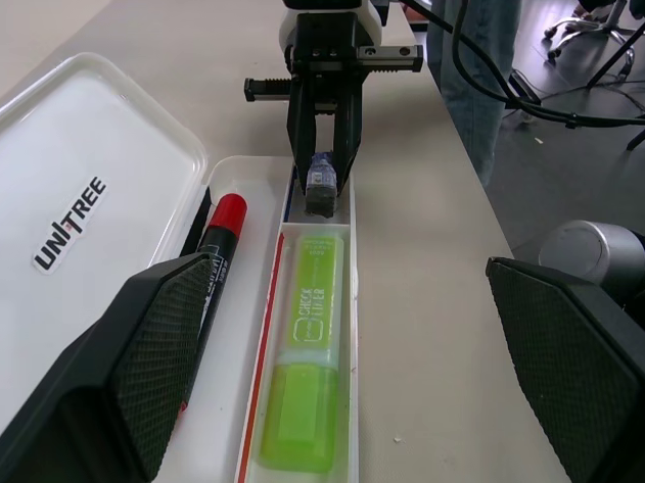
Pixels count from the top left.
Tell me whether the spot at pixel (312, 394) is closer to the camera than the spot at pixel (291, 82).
Yes.

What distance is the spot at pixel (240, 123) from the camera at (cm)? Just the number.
31.4

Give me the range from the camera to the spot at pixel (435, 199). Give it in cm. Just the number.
25.0

